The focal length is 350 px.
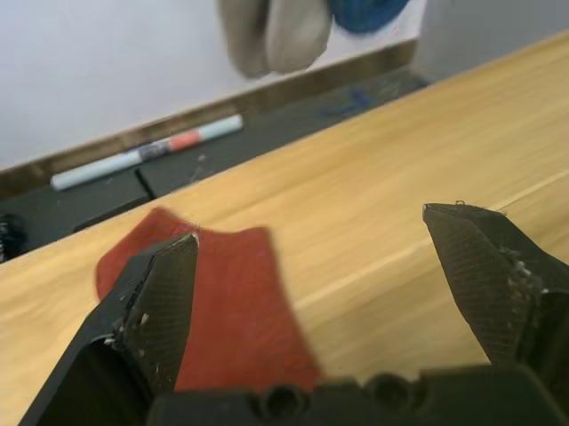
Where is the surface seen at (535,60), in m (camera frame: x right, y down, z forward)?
(0.186, -0.114, 0.264)

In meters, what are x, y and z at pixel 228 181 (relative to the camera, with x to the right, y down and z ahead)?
(-0.038, -0.018, 0.217)

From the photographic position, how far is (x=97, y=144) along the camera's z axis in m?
0.999

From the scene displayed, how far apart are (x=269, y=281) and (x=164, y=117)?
3.185 feet

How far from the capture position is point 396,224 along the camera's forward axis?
0.635 feet

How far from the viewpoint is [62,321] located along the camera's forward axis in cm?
17.2

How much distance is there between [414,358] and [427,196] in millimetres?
91

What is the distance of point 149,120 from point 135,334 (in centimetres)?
105.8

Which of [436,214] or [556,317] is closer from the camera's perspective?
[556,317]

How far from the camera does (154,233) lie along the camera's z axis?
19.4cm

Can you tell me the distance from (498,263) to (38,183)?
4.101 feet

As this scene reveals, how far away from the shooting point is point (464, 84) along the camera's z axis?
253 mm

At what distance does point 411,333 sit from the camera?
0.161 meters

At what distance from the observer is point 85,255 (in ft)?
0.631

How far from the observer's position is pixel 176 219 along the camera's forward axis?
199mm

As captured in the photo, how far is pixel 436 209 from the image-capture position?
0.325ft

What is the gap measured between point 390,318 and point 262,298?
0.062 metres

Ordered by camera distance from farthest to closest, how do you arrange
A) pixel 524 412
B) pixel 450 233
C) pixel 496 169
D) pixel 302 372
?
pixel 496 169 → pixel 302 372 → pixel 450 233 → pixel 524 412

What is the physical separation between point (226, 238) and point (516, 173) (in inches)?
6.86

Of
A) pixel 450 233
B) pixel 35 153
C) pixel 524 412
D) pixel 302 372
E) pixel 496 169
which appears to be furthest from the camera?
pixel 35 153

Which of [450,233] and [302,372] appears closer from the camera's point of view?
[450,233]

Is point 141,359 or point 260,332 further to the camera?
point 260,332

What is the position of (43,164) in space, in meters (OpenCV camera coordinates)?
(-0.705, -0.132, 0.985)
